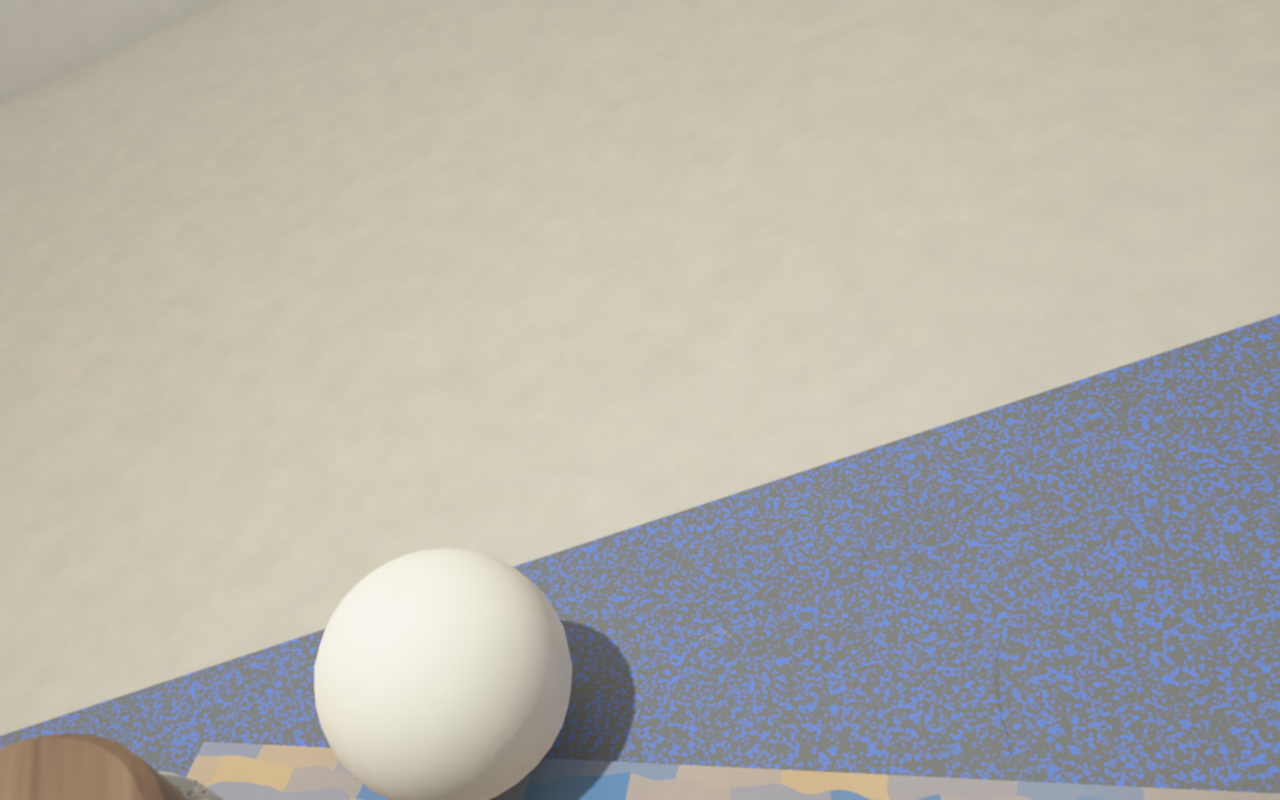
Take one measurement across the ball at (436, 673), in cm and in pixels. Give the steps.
Physical size ~ 6.4 cm
Opposite edges: (314, 673), (571, 673)
Apparent size = 571 - 314 = 257 px
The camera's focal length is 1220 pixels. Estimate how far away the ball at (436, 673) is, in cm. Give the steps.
Depth = focal length * physical size / apparent size = 1220 * 6.4 / 257 = 30.4 cm
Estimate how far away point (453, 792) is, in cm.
29.8
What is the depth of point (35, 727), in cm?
41.4
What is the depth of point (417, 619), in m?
0.294
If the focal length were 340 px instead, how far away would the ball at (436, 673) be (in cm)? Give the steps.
Depth = focal length * physical size / apparent size = 340 * 6.4 / 257 = 8.5 cm
